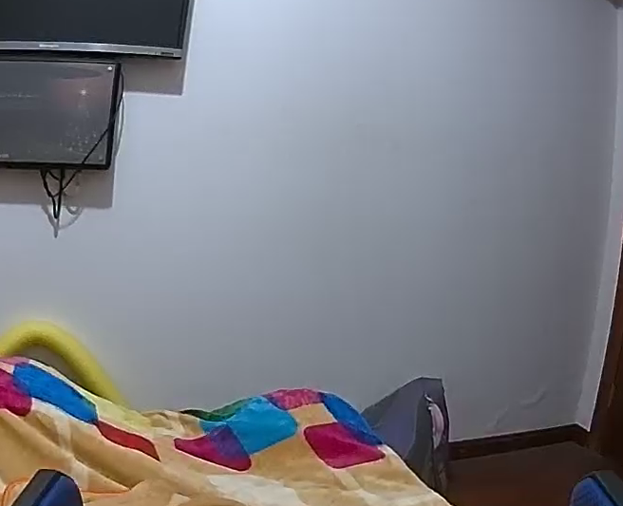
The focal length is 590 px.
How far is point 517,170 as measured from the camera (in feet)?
6.525

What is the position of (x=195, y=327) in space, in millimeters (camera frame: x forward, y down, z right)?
(1655, 210, -336)

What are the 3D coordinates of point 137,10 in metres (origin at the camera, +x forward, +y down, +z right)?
(1.427, -0.656, -0.464)

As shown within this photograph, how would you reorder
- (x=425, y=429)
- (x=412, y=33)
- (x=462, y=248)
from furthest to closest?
1. (x=462, y=248)
2. (x=412, y=33)
3. (x=425, y=429)

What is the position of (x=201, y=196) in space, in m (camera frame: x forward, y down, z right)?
(1.618, -0.162, -0.307)

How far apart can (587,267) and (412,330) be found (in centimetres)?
84.9

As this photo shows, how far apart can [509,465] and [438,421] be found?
612 millimetres

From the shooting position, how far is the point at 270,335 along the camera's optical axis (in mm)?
1738

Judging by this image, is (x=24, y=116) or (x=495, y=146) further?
(x=495, y=146)

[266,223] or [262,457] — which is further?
[266,223]

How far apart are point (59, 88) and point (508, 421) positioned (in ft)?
6.390

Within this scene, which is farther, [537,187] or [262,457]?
[537,187]

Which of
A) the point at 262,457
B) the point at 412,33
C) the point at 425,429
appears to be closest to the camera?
the point at 262,457

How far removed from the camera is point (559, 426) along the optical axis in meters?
2.247

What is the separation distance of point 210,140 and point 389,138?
1.839 feet

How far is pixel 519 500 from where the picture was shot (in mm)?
1767

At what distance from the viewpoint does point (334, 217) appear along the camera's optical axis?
5.791ft

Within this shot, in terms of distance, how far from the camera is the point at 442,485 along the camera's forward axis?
5.312 ft

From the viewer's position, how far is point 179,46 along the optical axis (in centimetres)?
148.3

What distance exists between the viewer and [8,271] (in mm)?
1450

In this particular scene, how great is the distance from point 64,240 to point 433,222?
3.749 feet

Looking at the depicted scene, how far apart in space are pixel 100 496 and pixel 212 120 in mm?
1179

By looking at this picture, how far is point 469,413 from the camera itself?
6.733 ft
